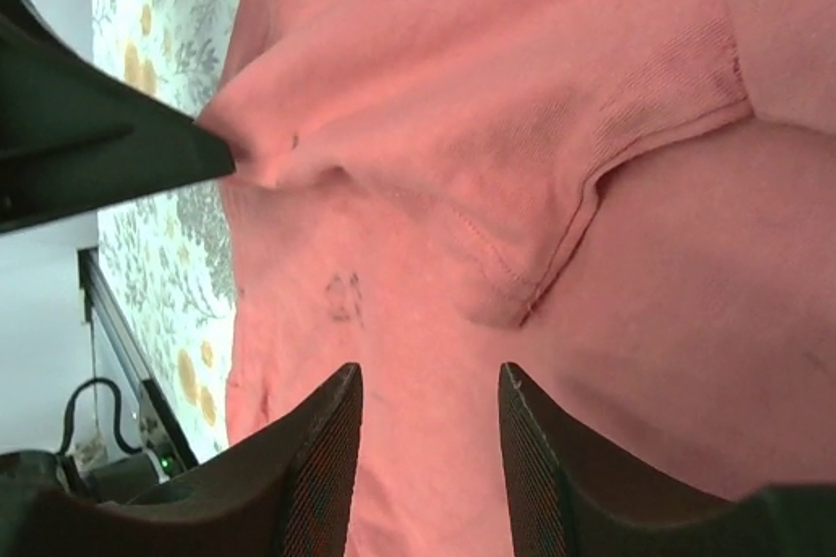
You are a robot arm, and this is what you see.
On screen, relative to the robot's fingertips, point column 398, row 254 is higher.
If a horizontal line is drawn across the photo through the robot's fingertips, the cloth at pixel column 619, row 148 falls above it.
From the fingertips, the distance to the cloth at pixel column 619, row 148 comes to 0.067 meters.
